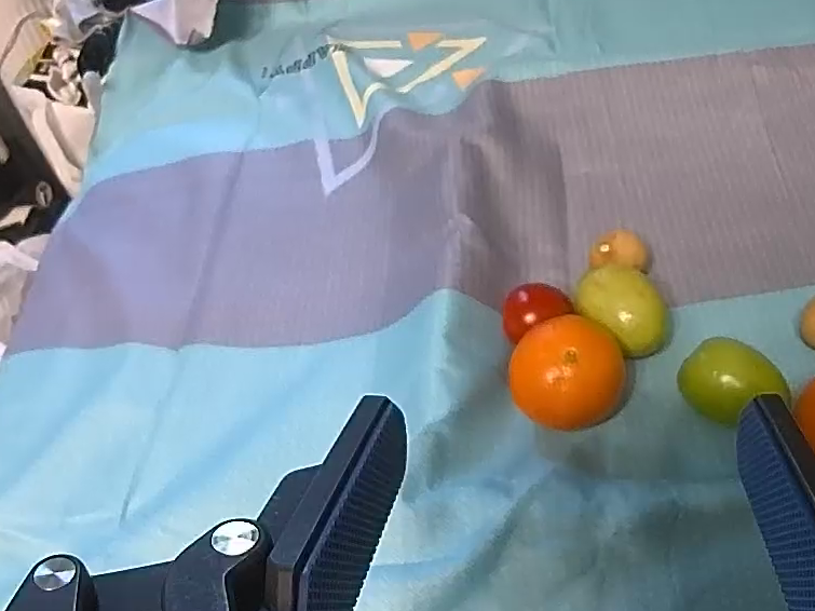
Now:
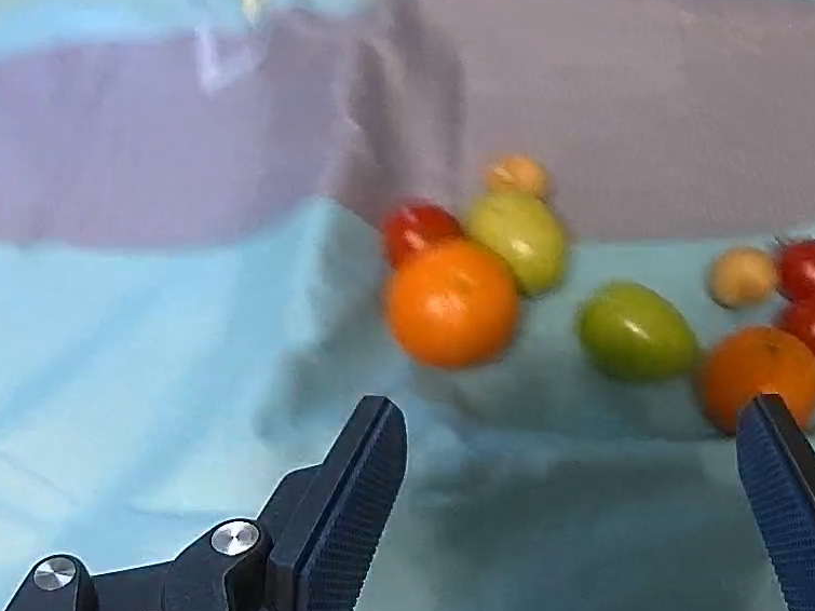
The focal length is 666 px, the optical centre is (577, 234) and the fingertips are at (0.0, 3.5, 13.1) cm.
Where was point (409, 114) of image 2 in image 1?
[517, 204]
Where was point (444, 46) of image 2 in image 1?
[541, 134]
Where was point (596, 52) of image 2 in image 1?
[681, 121]
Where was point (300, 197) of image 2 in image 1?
[425, 288]
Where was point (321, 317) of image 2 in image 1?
[451, 395]
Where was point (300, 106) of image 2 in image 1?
[416, 205]
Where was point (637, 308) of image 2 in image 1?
[727, 359]
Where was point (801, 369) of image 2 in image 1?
out of view
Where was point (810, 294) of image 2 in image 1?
out of view
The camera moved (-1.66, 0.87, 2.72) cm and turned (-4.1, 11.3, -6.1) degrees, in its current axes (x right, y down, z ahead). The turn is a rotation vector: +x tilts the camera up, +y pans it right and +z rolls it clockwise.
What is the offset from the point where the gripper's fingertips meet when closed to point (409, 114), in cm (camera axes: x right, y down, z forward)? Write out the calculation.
Match in image 1: (517, 204)
Lens distortion: too large to triangulate
Depth by eye ≈ 30.2 cm
Right of the camera ≈ -7.9 cm
Down from the camera ≈ -5.6 cm
Offset = (right, down, depth) - fingertips = (-7.9, -5.6, 30.2) - (0.0, 3.5, 13.1) = (-7.9, -9.1, 17.1) cm
Between the fingers? no
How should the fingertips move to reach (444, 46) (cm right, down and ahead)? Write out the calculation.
Match in image 1: (541, 134)
Lens distortion: too large to triangulate
Depth by eye ≈ 33.9 cm
Right of the camera ≈ -7.1 cm
Down from the camera ≈ -10.0 cm
Offset = (right, down, depth) - fingertips = (-7.1, -10.0, 33.9) - (0.0, 3.5, 13.1) = (-7.1, -13.5, 20.8) cm
Between the fingers? no
